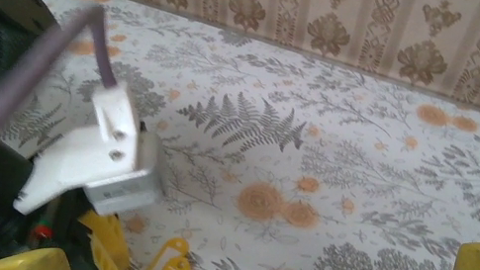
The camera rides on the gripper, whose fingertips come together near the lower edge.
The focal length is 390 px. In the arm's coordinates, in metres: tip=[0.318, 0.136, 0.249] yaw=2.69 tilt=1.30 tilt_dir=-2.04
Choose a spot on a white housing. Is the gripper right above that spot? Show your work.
White housing: at (97, 162)
Going straight down, the gripper lands: below the image
Error right in the image ≈ -0.081 m
Error up in the image ≈ 0.091 m
Image right, in the arm's axes = (cos(yaw), sin(yaw)) = (cos(2.69), sin(2.69)) = (-0.900, 0.436)
Image up, in the arm's axes = (-sin(yaw), cos(yaw)) = (-0.436, -0.900)
Move = error right × image right + error up × image up = -0.081 × (-0.900, 0.436) + 0.091 × (-0.436, -0.900) = (0.033, -0.117) m
Target = tip + move = (0.318, 0.136) + (0.033, -0.117) = (0.351, 0.019) m
Distance to move = √(0.033² + (-0.117)²) = 0.122 m
Lined up (within 0.02 m)? 0.122 ≥ 0.02, so no
